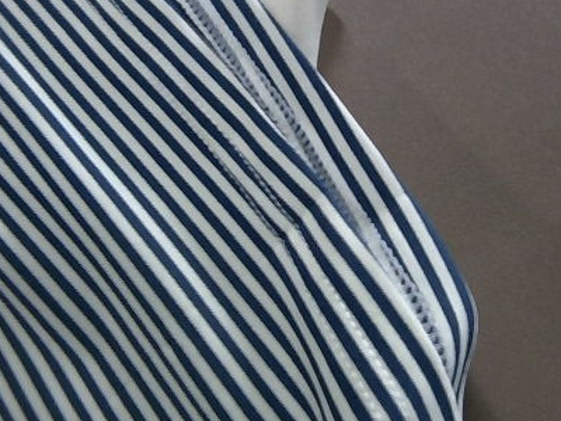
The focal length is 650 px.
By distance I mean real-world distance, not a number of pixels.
Distance, the spot at (232, 319) to the spot at (96, 14)?
Answer:
11.0 cm.
Distance, the spot at (319, 146) to the spot at (508, 68)?
Answer:
7.1 cm.
Distance, the spot at (501, 110) to the spot at (13, 396)?
Answer:
17.1 cm.
For this image, determine the depth of the spot at (508, 68).
Answer:
20.8 cm.
Depth reading at the spot at (501, 110)?
Answer:
20.5 cm.
